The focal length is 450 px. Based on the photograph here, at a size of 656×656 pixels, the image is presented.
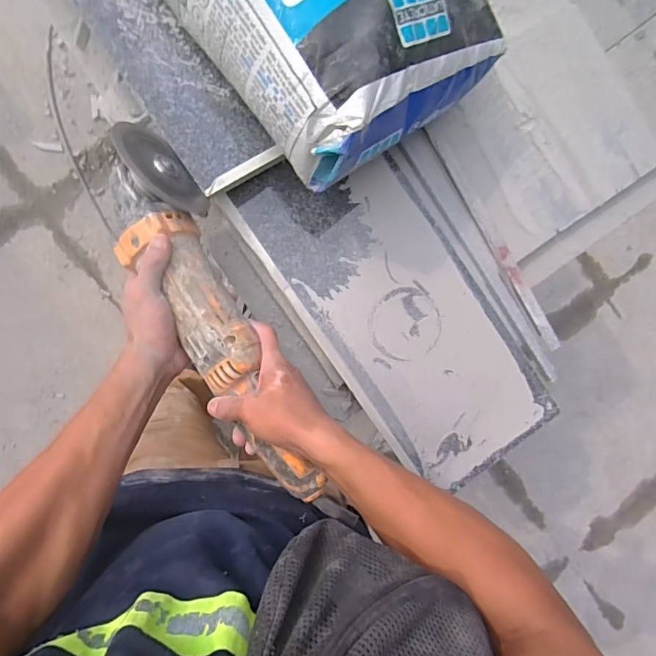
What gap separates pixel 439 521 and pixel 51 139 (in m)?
1.356

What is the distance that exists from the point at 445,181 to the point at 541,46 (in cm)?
23.4

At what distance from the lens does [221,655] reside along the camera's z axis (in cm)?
25.3

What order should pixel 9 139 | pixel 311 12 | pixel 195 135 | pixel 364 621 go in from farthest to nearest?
pixel 9 139, pixel 195 135, pixel 311 12, pixel 364 621

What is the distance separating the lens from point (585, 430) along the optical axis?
1347mm

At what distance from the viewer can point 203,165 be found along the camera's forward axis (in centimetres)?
48.1

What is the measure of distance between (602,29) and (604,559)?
5.232 ft

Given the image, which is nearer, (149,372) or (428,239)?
(149,372)

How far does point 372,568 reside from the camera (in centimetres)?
29.3

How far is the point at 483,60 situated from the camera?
0.464 meters

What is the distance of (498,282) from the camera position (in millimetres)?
566

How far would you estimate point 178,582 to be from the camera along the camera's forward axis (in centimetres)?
32.0

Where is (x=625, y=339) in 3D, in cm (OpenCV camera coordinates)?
(90.7, 3.7, 134.9)

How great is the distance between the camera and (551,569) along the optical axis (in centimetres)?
130.3

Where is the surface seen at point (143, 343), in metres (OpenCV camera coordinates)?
(-0.167, 0.014, 0.410)

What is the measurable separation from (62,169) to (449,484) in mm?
1255

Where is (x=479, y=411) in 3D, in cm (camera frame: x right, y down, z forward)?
(18.8, 10.5, 55.0)

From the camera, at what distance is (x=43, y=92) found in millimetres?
1196

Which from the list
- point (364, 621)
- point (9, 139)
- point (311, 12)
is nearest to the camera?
point (364, 621)

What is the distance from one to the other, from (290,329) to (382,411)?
0.153 m

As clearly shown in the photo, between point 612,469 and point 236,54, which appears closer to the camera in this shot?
point 236,54

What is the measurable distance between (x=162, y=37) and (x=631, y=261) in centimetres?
143.0

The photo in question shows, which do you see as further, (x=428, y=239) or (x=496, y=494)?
(x=496, y=494)
